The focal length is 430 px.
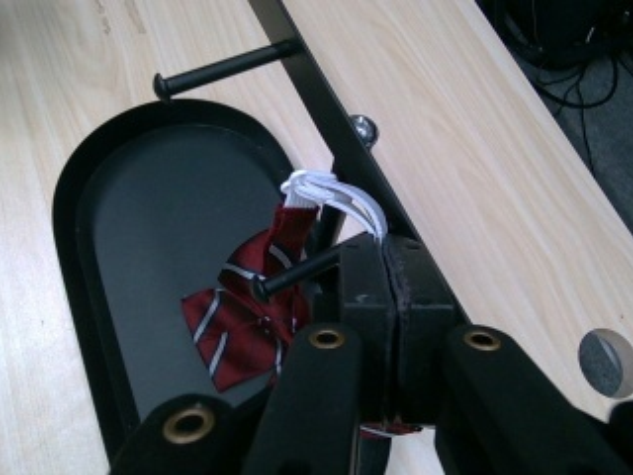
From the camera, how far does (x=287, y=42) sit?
131 millimetres

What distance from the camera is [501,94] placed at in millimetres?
379

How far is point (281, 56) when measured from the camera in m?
0.134

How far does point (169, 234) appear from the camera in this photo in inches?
11.80

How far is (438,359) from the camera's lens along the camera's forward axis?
75 millimetres

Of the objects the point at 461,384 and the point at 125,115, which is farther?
the point at 125,115

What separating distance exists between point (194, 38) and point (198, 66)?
1.17 inches

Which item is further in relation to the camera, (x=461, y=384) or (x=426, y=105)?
(x=426, y=105)

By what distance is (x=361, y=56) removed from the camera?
0.376 m

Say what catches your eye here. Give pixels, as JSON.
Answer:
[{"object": "peg", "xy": [287, 276]}, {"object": "bow tie", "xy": [234, 327]}]

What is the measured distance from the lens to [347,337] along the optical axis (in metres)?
0.070

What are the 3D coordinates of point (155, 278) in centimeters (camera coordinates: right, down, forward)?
(-10.6, 2.7, 28.8)

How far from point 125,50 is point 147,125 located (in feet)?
0.290

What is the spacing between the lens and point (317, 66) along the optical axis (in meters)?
0.119

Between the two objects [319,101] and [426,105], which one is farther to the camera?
[426,105]

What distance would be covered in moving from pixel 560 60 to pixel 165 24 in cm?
124.9

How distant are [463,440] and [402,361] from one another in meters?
0.016

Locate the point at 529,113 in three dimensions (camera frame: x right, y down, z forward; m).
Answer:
(0.190, -0.110, 0.374)
